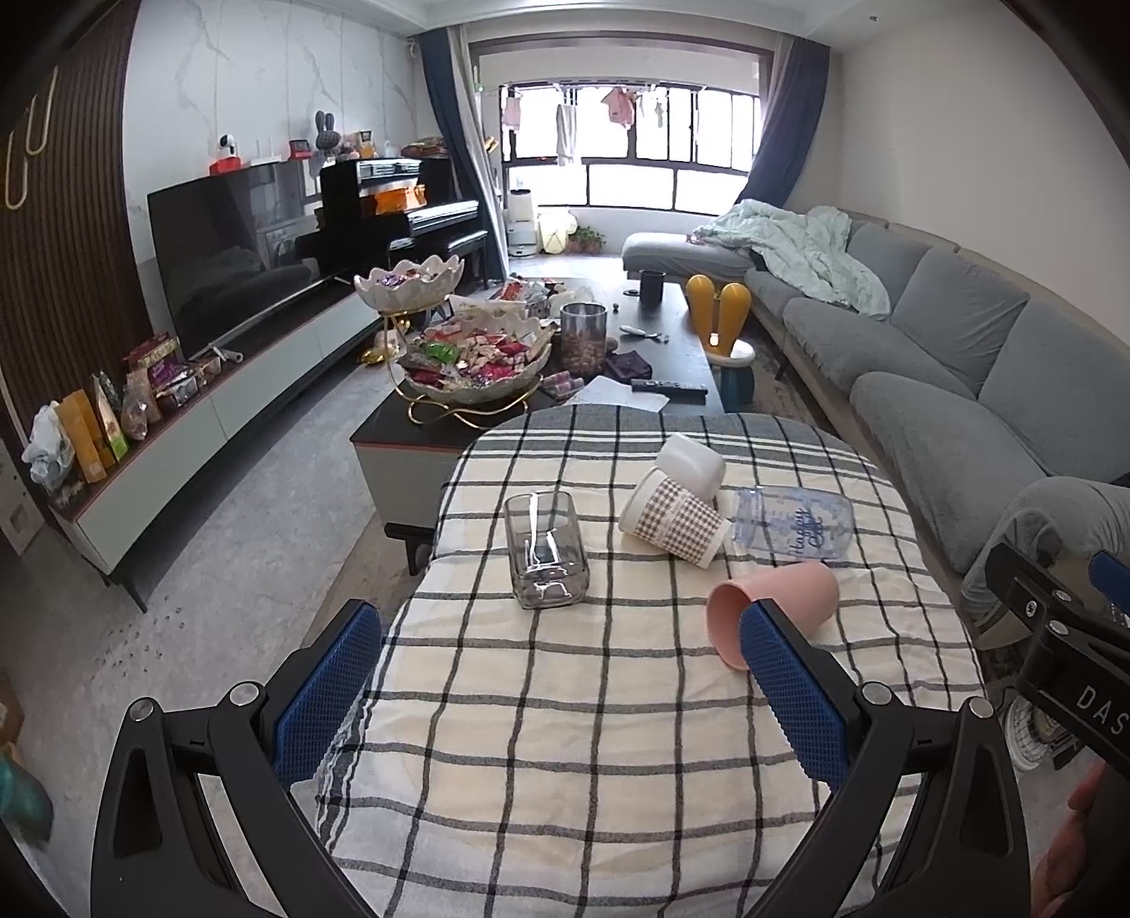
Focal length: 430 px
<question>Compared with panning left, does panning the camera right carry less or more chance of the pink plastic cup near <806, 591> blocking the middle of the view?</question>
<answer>More.</answer>
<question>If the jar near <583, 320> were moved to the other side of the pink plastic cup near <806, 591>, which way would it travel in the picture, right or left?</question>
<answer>Right.</answer>
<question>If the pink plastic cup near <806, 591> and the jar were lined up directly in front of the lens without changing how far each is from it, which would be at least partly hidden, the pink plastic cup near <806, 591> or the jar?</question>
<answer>The jar.</answer>
